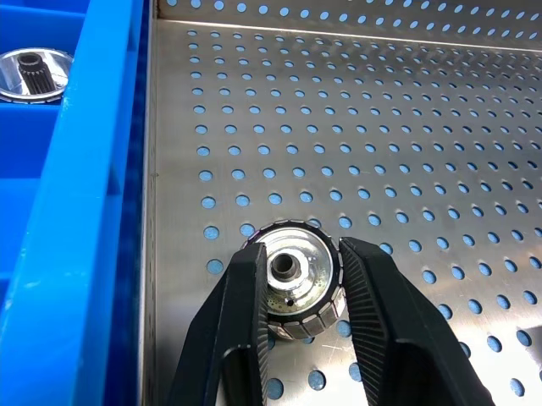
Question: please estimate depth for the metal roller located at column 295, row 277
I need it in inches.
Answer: roughly 4.3 inches

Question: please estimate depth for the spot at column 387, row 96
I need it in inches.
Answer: roughly 9.3 inches

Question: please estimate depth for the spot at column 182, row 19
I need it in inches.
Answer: roughly 9.2 inches

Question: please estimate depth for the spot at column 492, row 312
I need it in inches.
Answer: roughly 6.3 inches

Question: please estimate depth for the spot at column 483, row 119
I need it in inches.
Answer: roughly 9.5 inches

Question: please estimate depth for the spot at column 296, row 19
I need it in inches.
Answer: roughly 10.0 inches

